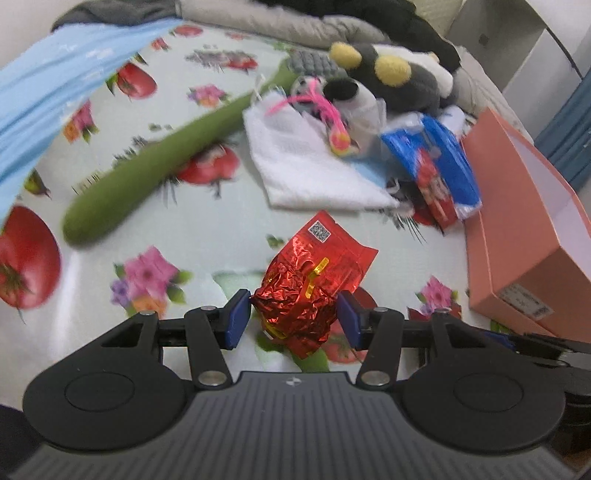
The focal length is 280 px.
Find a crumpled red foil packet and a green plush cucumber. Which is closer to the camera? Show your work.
Crumpled red foil packet: at (314, 281), depth: about 15.4 cm
Green plush cucumber: at (155, 166), depth: about 20.4 cm
Comparison: 15.4 < 20.4
Closer to the camera: crumpled red foil packet
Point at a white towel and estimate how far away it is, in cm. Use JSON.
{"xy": [307, 163], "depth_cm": 26.9}
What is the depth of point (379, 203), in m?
0.28
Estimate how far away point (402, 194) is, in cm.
31.5
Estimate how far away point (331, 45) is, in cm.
52.9
